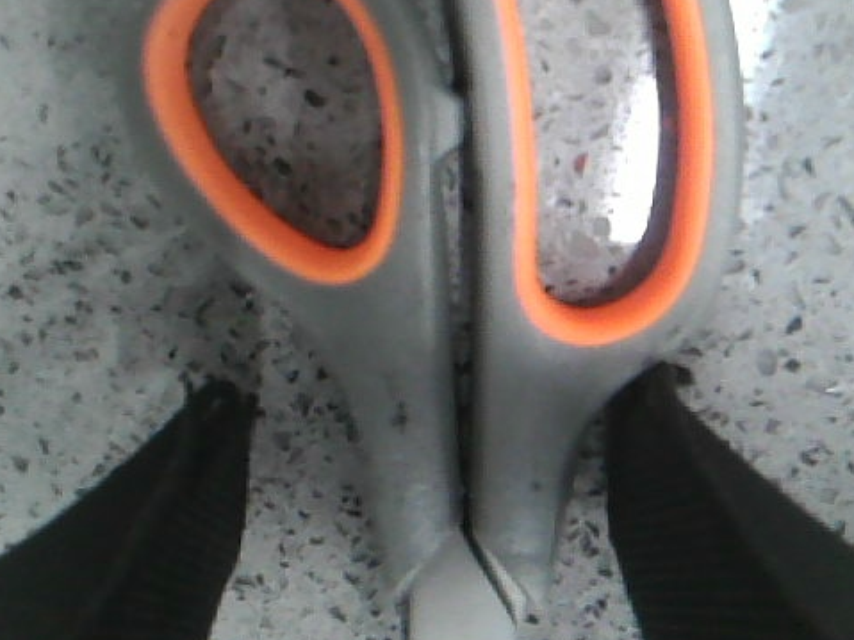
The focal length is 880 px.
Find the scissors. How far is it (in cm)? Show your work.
Pixel: (468, 546)
Edges: (295, 319), (740, 110)
Size in the image = sqrt((740 - 295)^2 + (319 - 110)^2) = 492 px
Actual size ≈ 6.4 cm
Depth = focal length * actual size / size in the image = 880 * 6.4 / 492 = 11.4 cm
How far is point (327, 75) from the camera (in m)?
0.119
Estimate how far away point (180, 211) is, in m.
0.119
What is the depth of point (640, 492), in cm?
10.5
